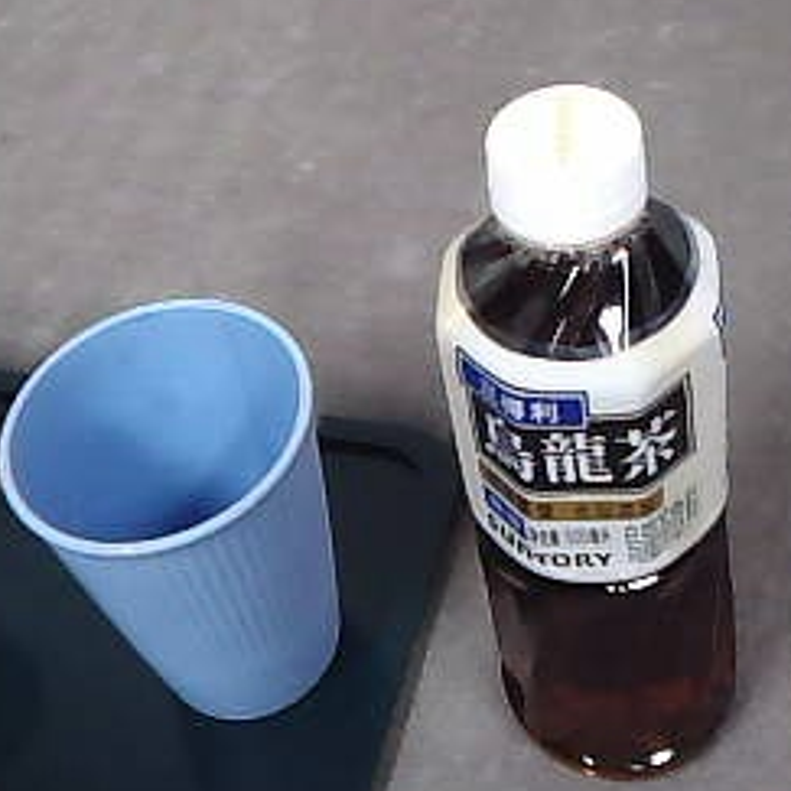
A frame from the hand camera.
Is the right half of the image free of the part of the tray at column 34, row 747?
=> yes
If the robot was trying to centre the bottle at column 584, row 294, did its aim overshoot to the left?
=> yes
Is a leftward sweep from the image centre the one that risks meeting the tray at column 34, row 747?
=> yes
